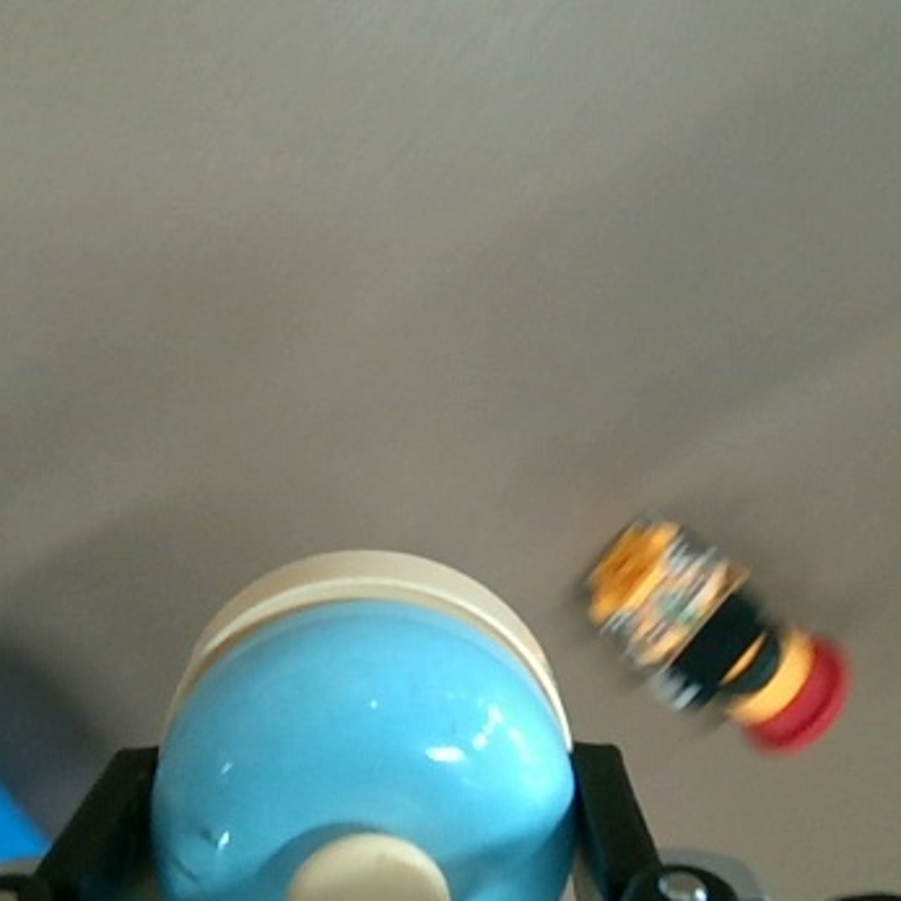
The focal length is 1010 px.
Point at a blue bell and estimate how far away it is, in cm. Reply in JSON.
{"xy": [359, 832], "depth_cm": 11.7}
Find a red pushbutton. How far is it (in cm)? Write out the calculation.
Location: (717, 634)
Endpoints: (602, 552), (821, 731)
Size in the image = √((821 - 602)² + (731 - 552)²) = 283 px
True size ≈ 8.1 cm
Depth = focal length · true size / size in the image = 1010 · 8.1 / 283 = 28.9 cm
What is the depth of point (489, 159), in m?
0.267
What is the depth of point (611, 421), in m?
0.293
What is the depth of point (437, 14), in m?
0.255
